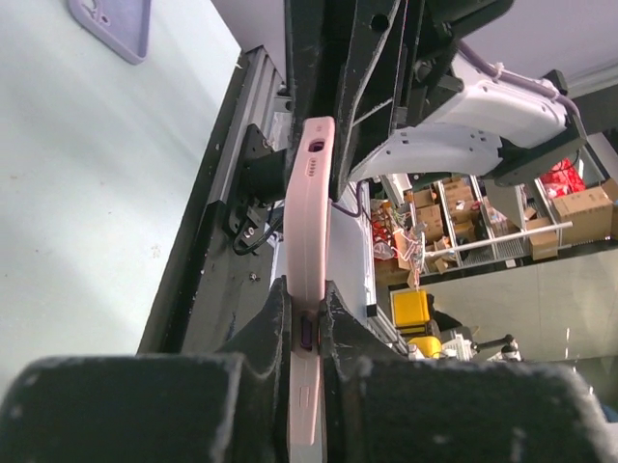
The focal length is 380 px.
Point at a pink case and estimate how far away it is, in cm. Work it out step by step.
Location: (307, 206)
Edge pixels: (287, 279), (324, 281)
Apparent size = √((324 − 287)² + (281 − 279)²) = 37 px
Real size ≈ 1.1 cm
Distance from the camera = focal length × real size ÷ apparent size = 380 × 1.1 ÷ 37 = 11.3 cm
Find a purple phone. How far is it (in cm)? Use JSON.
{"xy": [119, 23], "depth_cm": 35.8}
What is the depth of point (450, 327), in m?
4.400
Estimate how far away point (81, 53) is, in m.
0.315
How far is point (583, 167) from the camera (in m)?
4.157
